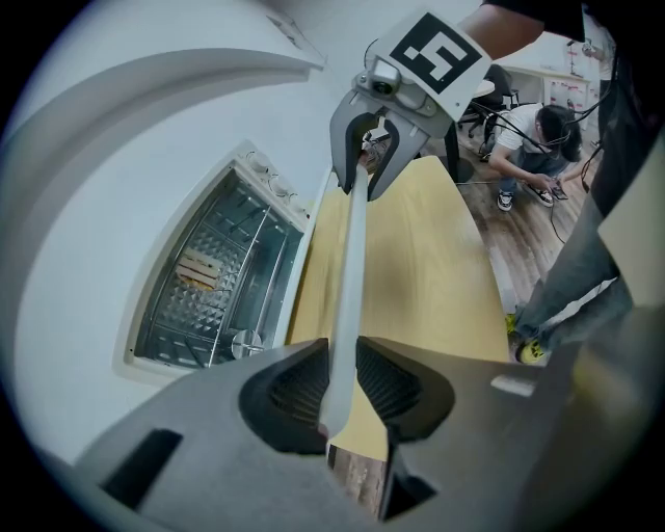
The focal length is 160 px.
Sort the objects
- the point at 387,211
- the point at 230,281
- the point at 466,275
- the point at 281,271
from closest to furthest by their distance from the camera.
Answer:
the point at 466,275 → the point at 387,211 → the point at 281,271 → the point at 230,281

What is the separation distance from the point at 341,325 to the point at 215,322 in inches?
16.77

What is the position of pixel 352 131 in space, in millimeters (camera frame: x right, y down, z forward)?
(17, -144, 140)

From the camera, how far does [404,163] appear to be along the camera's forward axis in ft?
0.48

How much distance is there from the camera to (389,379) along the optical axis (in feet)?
0.23

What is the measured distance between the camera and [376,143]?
1532mm

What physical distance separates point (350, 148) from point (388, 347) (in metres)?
0.19

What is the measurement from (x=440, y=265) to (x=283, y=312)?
28.4 cm

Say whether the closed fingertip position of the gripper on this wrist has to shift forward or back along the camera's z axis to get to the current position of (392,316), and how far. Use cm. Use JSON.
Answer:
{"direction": "forward", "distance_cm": 10.7}

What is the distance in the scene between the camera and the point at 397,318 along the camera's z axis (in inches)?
8.32

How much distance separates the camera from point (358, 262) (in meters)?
0.14

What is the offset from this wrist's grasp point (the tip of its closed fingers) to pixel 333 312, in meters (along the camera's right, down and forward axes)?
(-0.015, 0.033, 0.162)

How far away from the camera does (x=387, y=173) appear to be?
15.7 cm

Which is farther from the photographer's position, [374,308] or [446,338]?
[374,308]

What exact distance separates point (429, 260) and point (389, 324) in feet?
0.39

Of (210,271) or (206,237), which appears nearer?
(210,271)

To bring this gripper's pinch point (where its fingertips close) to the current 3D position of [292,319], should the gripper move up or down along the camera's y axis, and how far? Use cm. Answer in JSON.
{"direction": "down", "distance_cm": 6.5}

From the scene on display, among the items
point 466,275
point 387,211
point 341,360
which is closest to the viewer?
point 341,360

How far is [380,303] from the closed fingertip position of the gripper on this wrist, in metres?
0.14

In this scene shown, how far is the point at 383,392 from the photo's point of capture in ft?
0.23

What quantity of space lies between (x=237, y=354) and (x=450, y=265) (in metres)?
0.40

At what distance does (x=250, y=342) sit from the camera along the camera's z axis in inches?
10.90

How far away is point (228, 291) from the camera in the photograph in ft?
1.31

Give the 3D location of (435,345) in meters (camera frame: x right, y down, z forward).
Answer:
(0.126, 0.105, 0.168)

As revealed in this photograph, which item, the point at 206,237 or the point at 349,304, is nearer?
the point at 349,304

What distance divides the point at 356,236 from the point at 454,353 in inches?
7.38

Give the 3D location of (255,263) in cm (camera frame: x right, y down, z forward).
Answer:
(-26.0, -0.2, 46.5)
